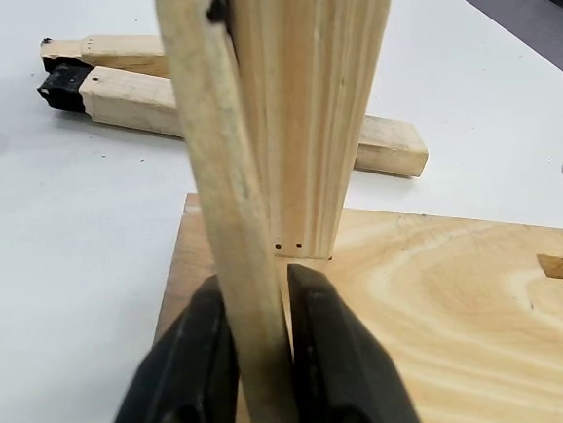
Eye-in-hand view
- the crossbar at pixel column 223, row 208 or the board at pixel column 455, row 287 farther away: the board
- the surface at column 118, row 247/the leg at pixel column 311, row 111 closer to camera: the leg at pixel column 311, row 111
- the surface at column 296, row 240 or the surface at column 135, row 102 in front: the surface at column 296, row 240
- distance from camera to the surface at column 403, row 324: 11.4 cm
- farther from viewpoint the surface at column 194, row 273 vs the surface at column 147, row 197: the surface at column 147, row 197
